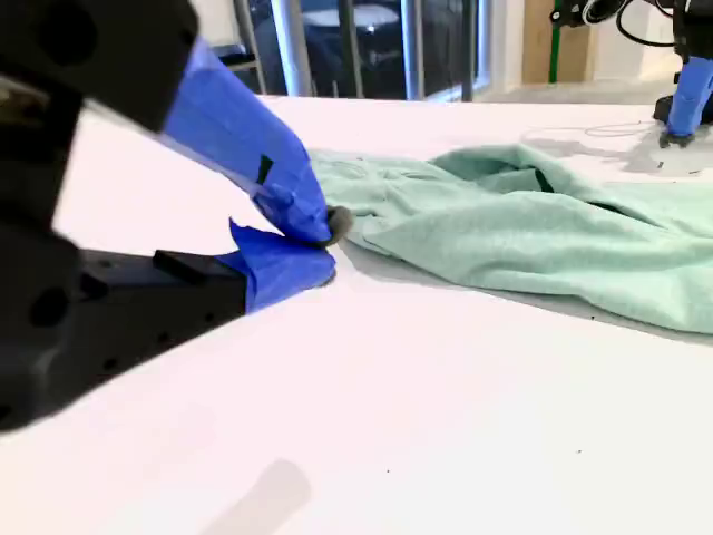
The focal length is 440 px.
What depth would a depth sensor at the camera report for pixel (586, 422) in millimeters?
76 mm
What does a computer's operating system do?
It manages the computer's hardware and lets other programs run on it.
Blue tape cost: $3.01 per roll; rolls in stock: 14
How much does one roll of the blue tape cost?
One roll costs $3.01.
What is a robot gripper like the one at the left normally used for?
It is used for grasping, holding and moving objects.
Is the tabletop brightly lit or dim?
It is very brightly lit, almost washed out to white.
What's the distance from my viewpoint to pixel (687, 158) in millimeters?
140 mm
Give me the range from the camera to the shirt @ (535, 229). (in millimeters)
110 mm
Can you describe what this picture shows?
A black robot gripper with blue-wrapped fingertips is at the edge of a crumpled mint-green piece of fabric on a white table, with part of another robot arm at the upper right.
